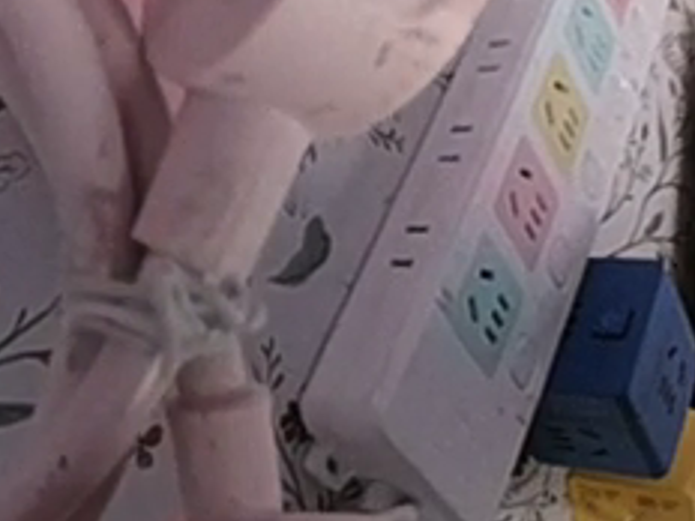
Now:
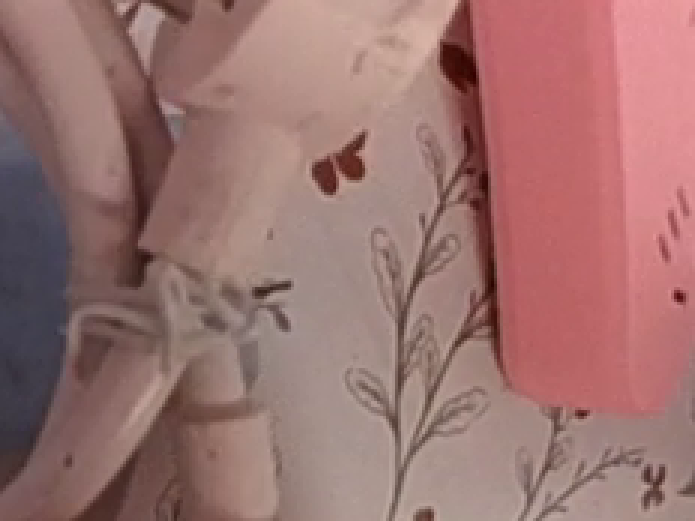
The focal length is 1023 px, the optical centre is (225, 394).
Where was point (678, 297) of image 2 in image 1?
hidden
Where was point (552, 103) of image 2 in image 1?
out of view
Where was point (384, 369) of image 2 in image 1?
out of view
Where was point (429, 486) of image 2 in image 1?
out of view
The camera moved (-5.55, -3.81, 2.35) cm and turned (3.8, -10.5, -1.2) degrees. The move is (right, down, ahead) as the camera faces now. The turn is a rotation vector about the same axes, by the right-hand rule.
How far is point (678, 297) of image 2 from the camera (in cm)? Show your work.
Same point in image 1: hidden, so can't triangulate
Depth ~ 19.3 cm
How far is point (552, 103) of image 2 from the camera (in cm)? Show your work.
Same point in image 1: out of view, so can't triangulate
Depth ~ 17.2 cm
